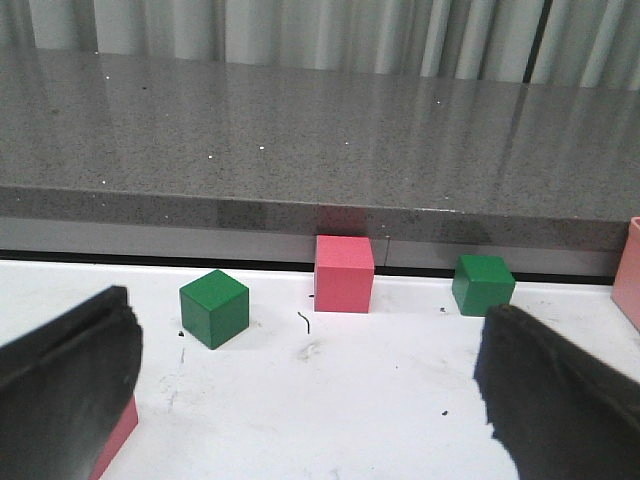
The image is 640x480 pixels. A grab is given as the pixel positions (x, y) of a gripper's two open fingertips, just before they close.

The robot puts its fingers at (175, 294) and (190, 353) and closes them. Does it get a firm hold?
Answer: No

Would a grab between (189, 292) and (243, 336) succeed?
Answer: Yes

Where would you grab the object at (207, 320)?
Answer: [[170, 313], [258, 307]]

